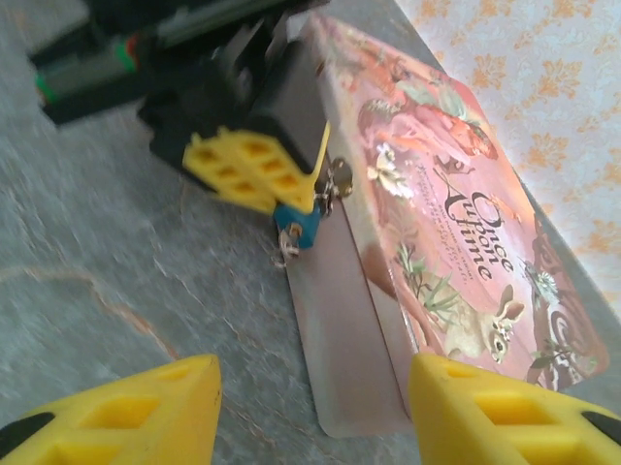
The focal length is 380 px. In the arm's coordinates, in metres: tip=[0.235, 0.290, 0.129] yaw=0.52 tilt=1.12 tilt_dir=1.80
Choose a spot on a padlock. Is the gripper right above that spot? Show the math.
Padlock: pixel (297, 225)
Spot straight below the gripper: (187, 420)
Error right in the picture ≈ 0.016 m
Error up in the picture ≈ 0.074 m
Picture right, in the arm's axes = (cos(yaw), sin(yaw)) = (cos(0.52), sin(0.52)) = (0.868, 0.497)
Picture up, in the arm's axes = (-sin(yaw), cos(yaw)) = (-0.497, 0.868)
Move = error right × picture right + error up × picture up = 0.016 × (0.868, 0.497) + 0.074 × (-0.497, 0.868) = (-0.023, 0.072) m
New position = tip + move = (0.235, 0.290) + (-0.023, 0.072) = (0.212, 0.362) m
Distance to move = √((-0.023)² + 0.072²) = 0.076 m
Lined up (within 0.02 m)? 0.076 ≥ 0.02, so no
